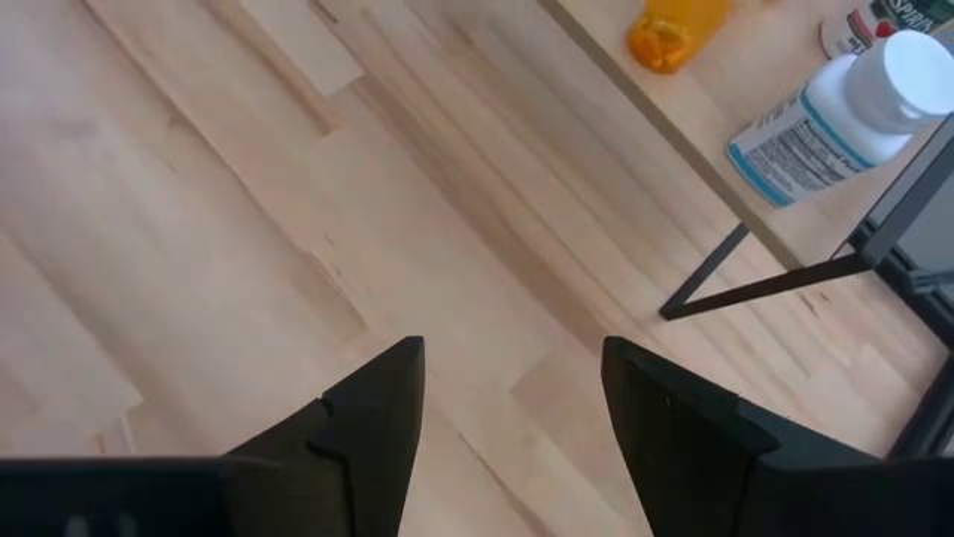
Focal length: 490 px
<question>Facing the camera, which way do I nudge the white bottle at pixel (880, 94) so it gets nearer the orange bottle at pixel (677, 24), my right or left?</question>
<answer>right</answer>
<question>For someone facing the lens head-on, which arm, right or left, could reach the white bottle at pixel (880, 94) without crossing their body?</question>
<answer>left</answer>
